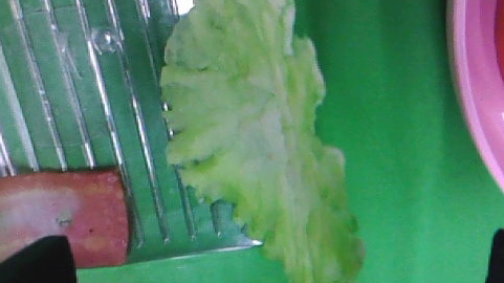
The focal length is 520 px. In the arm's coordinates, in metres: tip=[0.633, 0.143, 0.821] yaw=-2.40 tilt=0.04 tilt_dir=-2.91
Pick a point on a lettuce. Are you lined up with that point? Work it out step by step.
Lettuce: at (243, 82)
Spot straight below the gripper: (272, 154)
Error right in the picture: about -0.010 m
Error up in the picture: about 0.026 m
Picture right, in the arm's axes = (cos(yaw), sin(yaw)) = (cos(-2.40), sin(-2.40)) = (-0.737, -0.675)
Picture up, in the arm's axes = (-sin(yaw), cos(yaw)) = (0.675, -0.737)
Move = error right * picture right + error up * picture up = -0.010 * (-0.737, -0.675) + 0.026 * (0.675, -0.737) = (0.025, -0.012) m
Goal = tip + move = (0.633, 0.143) + (0.025, -0.012) = (0.658, 0.131) m
Length of the move = sqrt(0.025^2 + (-0.012)^2) = 0.028 m
Lined up (within 0.02 m)? 0.028 >= 0.02, so no
